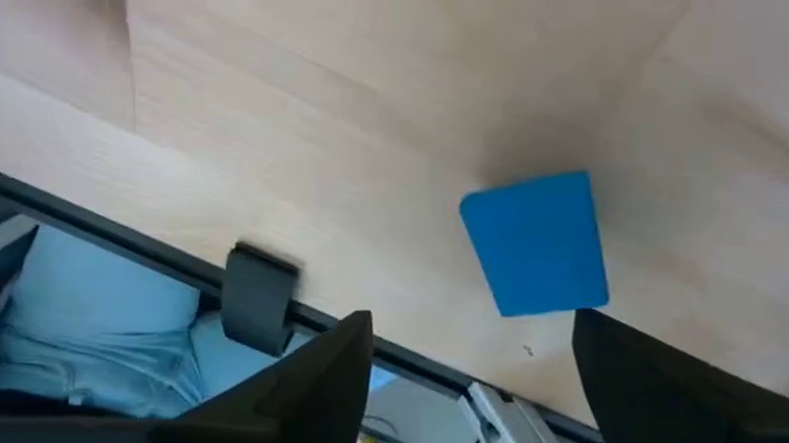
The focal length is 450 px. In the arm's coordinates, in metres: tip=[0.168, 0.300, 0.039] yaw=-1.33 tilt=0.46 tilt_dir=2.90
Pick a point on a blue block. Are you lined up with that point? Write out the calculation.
Blue block: pixel (537, 240)
Spot straight below the gripper: (479, 287)
Error right in the picture ≈ 0.012 m
Error up in the picture ≈ 0.017 m
Picture right, in the arm's axes = (cos(yaw), sin(yaw)) = (cos(-1.33), sin(-1.33)) = (0.238, -0.971)
Picture up, in the arm's axes = (-sin(yaw), cos(yaw)) = (0.971, 0.238)
Move = error right · picture right + error up · picture up = 0.012 · (0.238, -0.971) + 0.017 · (0.971, 0.238) = (0.019, -0.008) m
New position = tip + move = (0.168, 0.300) + (0.019, -0.008) = (0.187, 0.292) m
Length of the move = √(0.019² + (-0.008)²) = 0.021 m
Lined up (within 0.02 m)? 0.021 ≥ 0.02, so no
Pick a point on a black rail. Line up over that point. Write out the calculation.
Black rail: pixel (123, 238)
Spot straight below the gripper: (479, 287)
Error right in the picture ≈ -0.143 m
Error up in the picture ≈ -0.030 m, after correcting for the viewing angle (in raw pixels, the point is above the landing spot)
Picture right, in the arm's axes = (cos(yaw), sin(yaw)) = (cos(-1.33), sin(-1.33)) = (0.238, -0.971)
Picture up, in the arm's axes = (-sin(yaw), cos(yaw)) = (0.971, 0.238)
Move = error right · picture right + error up · picture up = -0.143 · (0.238, -0.971) + (-0.030) · (0.971, 0.238) = (-0.063, 0.132) m
New position = tip + move = (0.168, 0.300) + (-0.063, 0.132) = (0.105, 0.432) m
Length of the move = √((-0.063)² + 0.132²) = 0.146 m
Lined up already (within 0.02 m)? 0.146 ≥ 0.02, so no
